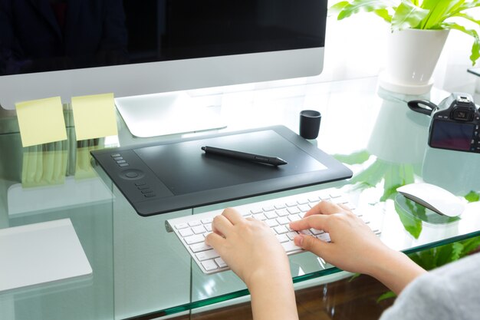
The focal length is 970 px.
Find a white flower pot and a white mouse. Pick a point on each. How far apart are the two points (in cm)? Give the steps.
White flower pot: pixel (412, 60), depth ≈ 178.0 cm
White mouse: pixel (433, 198), depth ≈ 137.7 cm
Offset in the image plane ≈ 24.0 cm
Depth offset = 178.0 - 137.7 = 40.3 cm
Straight-line distance = √(offset in the image plane² + depth offset²) = √(24.0² + 40.3²) = 46.9 cm
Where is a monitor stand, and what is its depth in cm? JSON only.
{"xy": [166, 114], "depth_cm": 160.0}
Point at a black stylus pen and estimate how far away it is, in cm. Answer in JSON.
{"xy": [244, 156], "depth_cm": 145.1}
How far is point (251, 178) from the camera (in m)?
1.405
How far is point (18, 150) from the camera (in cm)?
148.9
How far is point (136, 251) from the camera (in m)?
1.263
